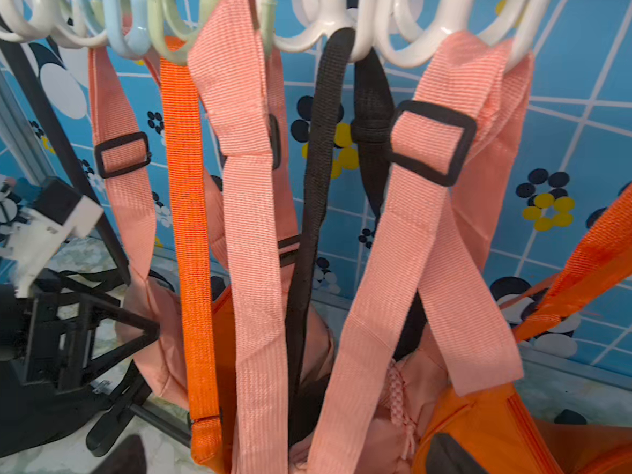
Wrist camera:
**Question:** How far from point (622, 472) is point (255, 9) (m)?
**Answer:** 0.437 m

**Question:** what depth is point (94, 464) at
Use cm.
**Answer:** 44.1 cm

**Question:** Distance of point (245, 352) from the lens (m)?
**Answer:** 0.245 m

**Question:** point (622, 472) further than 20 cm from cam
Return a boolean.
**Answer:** true

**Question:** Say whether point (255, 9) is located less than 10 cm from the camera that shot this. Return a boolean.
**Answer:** false

